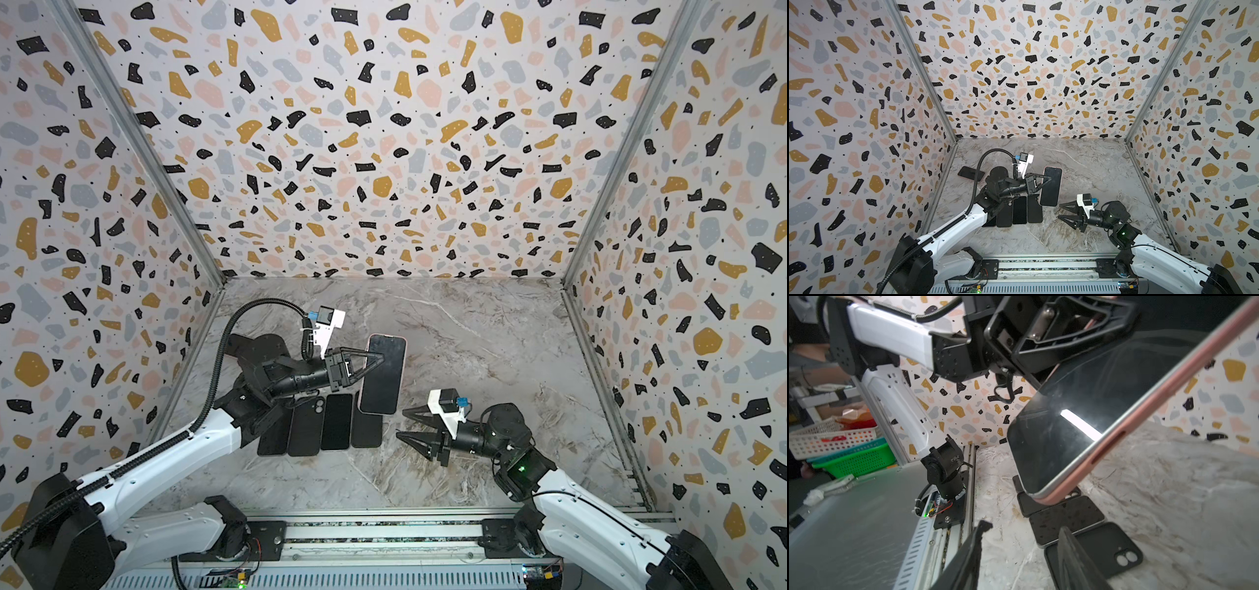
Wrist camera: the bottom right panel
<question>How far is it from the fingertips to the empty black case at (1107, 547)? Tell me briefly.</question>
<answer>Looks like 27.3 centimeters.</answer>
